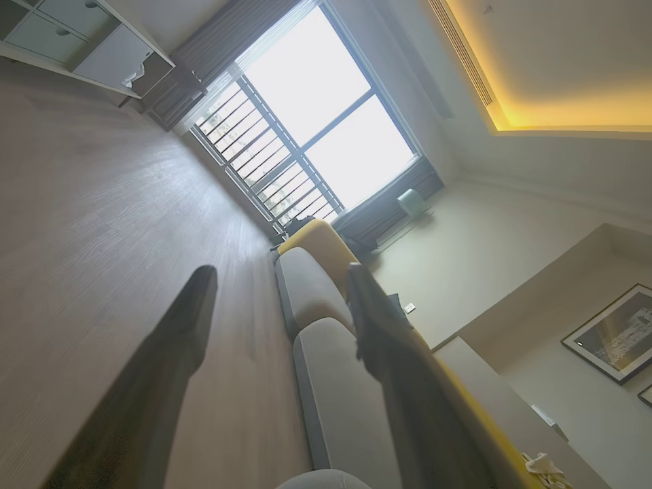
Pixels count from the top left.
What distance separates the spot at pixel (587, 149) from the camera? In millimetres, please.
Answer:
around 2273 millimetres
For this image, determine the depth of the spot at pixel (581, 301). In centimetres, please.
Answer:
around 226.2 centimetres
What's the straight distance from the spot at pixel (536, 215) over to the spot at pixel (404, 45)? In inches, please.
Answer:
around 76.1 inches
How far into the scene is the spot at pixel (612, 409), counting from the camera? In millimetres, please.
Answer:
around 1748 millimetres
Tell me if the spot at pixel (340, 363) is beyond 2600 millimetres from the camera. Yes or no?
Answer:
no
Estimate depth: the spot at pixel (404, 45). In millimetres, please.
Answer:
around 3157 millimetres
